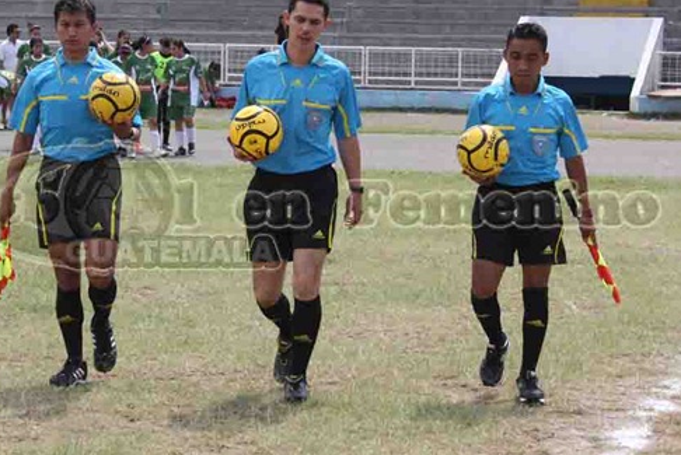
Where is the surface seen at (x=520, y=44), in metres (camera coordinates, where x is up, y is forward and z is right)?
(0.92, 8.52, 0.90)

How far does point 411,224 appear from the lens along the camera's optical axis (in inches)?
641

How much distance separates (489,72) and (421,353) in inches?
1062

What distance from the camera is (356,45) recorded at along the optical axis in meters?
38.6

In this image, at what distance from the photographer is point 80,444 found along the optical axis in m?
7.38

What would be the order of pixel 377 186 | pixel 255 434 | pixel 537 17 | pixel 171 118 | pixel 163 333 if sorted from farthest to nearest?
pixel 537 17, pixel 171 118, pixel 377 186, pixel 163 333, pixel 255 434

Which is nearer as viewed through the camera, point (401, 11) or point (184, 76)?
point (184, 76)

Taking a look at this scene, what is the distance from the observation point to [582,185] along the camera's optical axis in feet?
28.5

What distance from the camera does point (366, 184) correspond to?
19.6 m

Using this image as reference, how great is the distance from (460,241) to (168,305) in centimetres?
422

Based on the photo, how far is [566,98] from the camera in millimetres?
8746

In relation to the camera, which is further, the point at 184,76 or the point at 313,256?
the point at 184,76

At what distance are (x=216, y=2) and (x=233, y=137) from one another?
33.2 m

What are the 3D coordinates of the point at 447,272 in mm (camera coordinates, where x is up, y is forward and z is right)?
(-342, 13053, 818)

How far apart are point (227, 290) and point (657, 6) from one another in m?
28.7

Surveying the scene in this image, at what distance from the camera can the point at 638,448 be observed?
7.60 meters

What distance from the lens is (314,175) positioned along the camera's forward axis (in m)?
8.62

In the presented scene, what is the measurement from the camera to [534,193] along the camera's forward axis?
338 inches

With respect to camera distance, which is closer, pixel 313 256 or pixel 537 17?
pixel 313 256

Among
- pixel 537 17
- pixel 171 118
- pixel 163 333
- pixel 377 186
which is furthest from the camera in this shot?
pixel 537 17

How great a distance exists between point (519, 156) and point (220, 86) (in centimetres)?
2787

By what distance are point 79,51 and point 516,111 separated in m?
2.28

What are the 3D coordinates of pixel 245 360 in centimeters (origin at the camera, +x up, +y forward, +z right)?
(-75, 956, -53)
